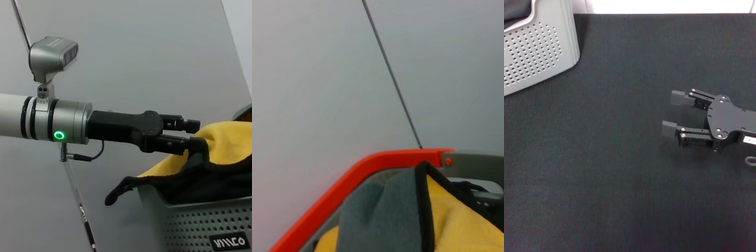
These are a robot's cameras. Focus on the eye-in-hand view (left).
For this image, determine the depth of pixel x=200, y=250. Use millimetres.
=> Somewhere near 534mm.
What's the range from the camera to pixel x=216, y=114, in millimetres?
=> 739mm from the camera.
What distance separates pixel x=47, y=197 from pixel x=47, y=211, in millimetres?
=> Roughly 23mm.
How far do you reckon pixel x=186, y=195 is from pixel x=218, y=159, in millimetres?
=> 74mm
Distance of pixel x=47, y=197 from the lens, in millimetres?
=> Depth: 658mm.
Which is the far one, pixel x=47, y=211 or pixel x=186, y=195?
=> I think pixel x=47, y=211.
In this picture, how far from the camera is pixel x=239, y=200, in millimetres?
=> Somewhere near 478mm.
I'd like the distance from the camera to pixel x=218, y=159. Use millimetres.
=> It's about 487mm away.
